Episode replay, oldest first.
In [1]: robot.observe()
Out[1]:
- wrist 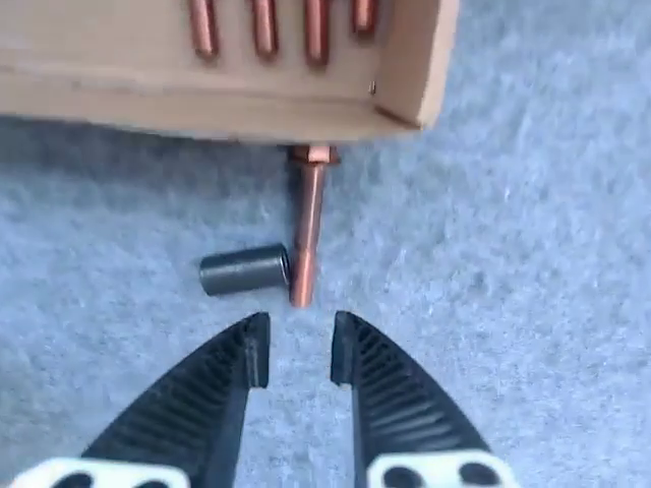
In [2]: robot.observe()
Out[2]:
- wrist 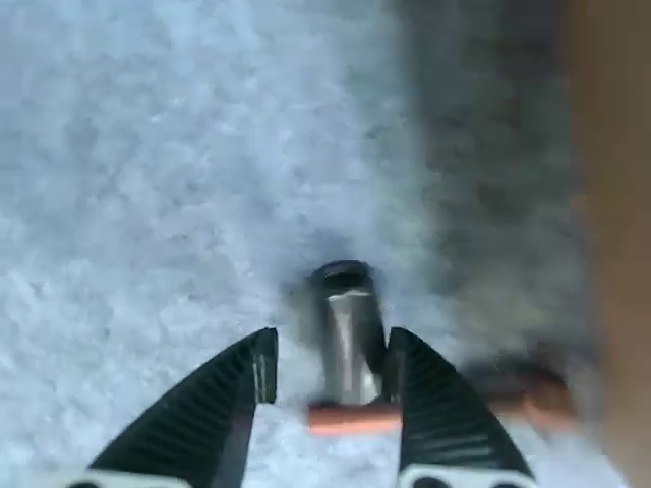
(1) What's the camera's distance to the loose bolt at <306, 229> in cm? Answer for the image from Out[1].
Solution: Roughly 18.1 cm.
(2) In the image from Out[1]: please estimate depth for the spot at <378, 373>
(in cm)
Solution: It's 10.2 cm away.
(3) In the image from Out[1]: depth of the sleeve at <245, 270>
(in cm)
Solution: It's about 18.9 cm away.
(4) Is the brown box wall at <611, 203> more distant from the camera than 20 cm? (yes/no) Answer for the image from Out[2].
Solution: no
